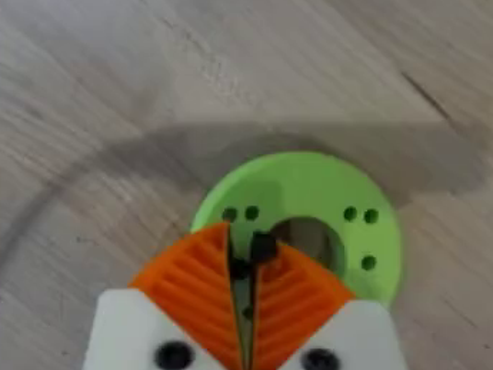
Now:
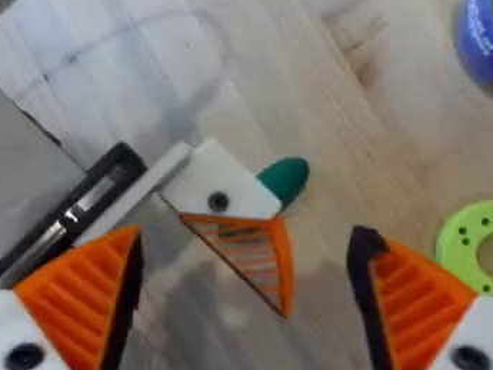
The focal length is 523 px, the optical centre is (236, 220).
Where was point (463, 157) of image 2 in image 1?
[207, 53]
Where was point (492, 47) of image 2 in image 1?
out of view
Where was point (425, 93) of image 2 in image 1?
out of view
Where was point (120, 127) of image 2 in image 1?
out of view
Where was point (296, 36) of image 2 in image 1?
out of view
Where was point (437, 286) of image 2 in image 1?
on the gripper
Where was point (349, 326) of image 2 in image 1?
out of view
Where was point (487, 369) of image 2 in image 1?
on the gripper
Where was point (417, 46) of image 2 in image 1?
out of view
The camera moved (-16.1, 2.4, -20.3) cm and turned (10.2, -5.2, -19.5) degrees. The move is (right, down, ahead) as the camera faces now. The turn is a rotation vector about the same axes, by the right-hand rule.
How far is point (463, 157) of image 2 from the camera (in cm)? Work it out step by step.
Same point in image 1: (207, 53)
Lens distortion: small
Without the rotation = (207, 53) rotated by (-10.2, 5.2, 19.5) degrees = (294, 157)
Parallax in x = 294 - 463 = -169 px
Pixels from centre = 294 - 236 = 58 px
Depth = (focal length × move right - pixels from centre × move ahead) / parallax = (523 × (-16.1) - 58 × (-20.3)) / (-169) = (-8420.3 - (-1177.4)) / (-169) = -7242.9 / (-169) = 42.9 cm
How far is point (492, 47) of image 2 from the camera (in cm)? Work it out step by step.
Same point in image 1: out of view, so can't triangulate
Depth ≈ 37.2 cm
